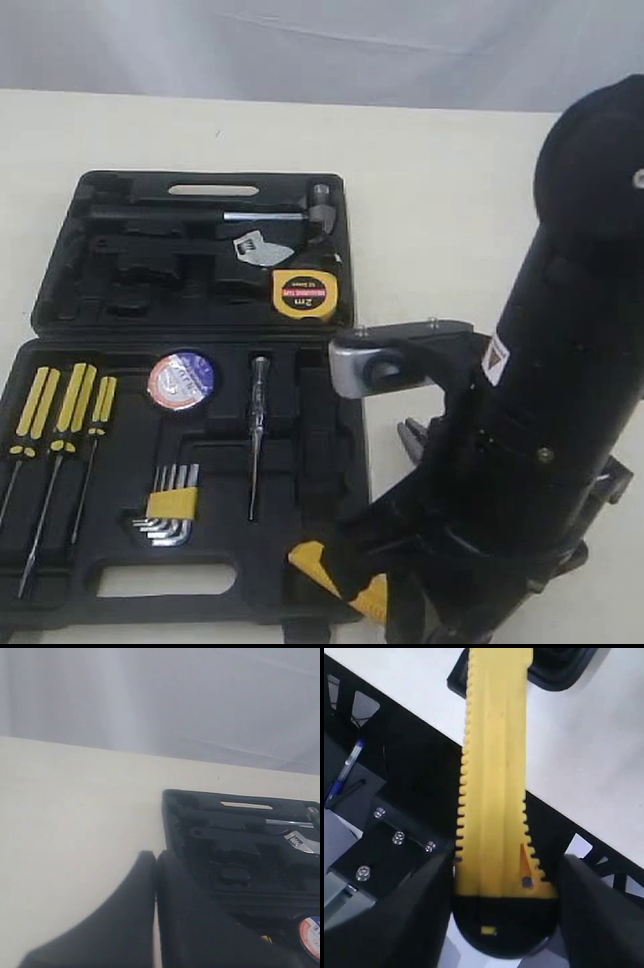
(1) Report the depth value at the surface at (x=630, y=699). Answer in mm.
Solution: around 176 millimeters
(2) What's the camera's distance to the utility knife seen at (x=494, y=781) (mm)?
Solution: around 105 millimeters
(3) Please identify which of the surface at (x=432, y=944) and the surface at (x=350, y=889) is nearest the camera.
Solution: the surface at (x=432, y=944)
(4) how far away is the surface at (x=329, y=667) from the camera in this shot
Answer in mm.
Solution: around 356 millimeters
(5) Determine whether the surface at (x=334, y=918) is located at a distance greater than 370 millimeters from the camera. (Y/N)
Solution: N
